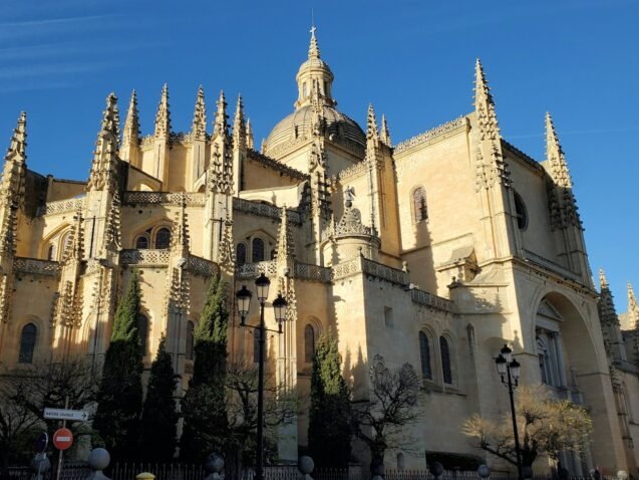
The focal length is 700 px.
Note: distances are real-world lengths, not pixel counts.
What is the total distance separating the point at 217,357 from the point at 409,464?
939 centimetres

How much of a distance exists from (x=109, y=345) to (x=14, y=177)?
496 inches

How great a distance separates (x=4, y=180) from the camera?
33163 mm

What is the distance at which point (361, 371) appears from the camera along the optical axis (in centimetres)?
2848

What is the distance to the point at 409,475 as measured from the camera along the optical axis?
22.1 metres

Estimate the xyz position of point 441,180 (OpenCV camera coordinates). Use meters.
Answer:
(7.04, -3.44, 40.54)

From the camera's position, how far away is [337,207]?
140ft

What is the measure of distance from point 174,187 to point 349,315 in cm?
1686

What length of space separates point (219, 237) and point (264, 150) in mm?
23573

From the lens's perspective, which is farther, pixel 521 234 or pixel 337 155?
pixel 337 155

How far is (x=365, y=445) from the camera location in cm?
2724

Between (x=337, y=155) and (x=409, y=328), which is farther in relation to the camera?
(x=337, y=155)

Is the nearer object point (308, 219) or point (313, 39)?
point (308, 219)

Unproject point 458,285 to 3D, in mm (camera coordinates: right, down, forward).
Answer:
(7191, 2355, 36353)

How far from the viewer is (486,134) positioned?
39.0m

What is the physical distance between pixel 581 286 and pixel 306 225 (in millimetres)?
17511

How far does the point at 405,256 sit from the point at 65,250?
19170 mm

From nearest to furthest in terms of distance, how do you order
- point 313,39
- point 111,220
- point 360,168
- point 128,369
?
point 128,369, point 111,220, point 360,168, point 313,39

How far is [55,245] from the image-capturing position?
34.3m

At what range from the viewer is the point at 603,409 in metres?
39.7

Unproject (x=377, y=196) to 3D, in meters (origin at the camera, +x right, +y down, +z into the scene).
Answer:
(3.37, -2.53, 40.71)

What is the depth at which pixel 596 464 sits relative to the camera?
38.7 meters

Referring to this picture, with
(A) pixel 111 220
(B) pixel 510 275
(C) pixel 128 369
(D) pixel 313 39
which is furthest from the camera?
(D) pixel 313 39
